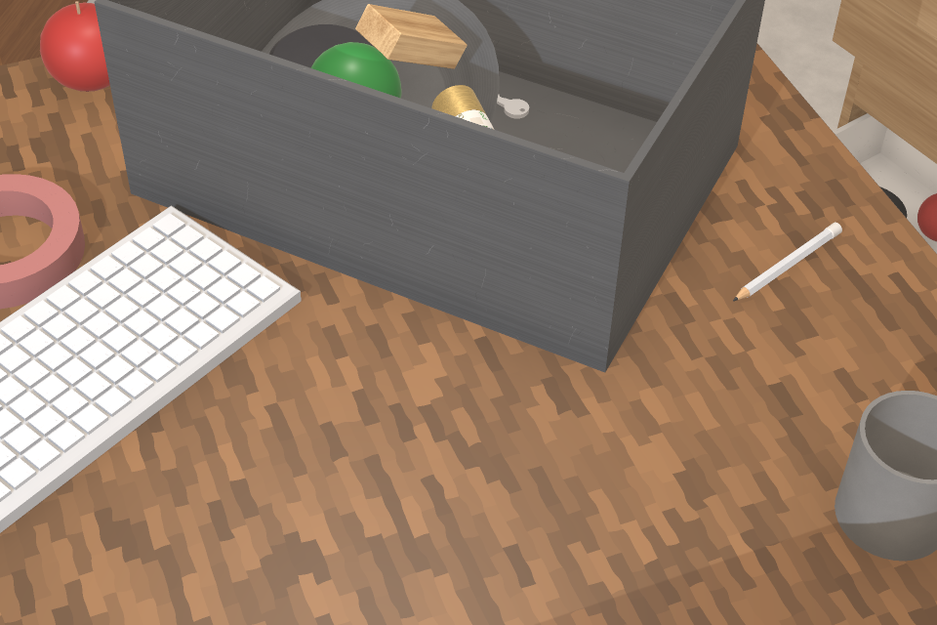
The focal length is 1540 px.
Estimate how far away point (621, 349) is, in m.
1.039
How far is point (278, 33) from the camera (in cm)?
118.7
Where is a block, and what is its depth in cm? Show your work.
Location: (410, 36)
Opposite edges: (356, 27), (466, 47)
Size in the image = sqrt((466 - 356)**2 + (47 - 27)**2) = 112 px
True size ~ 8.1 cm
Depth = focal length * true size / size in the image = 1540 * 8.1 / 112 = 111.4 cm
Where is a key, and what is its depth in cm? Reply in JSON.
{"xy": [513, 107], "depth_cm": 120.1}
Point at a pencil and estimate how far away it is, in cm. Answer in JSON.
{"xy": [789, 261], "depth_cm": 108.7}
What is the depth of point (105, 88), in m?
1.219
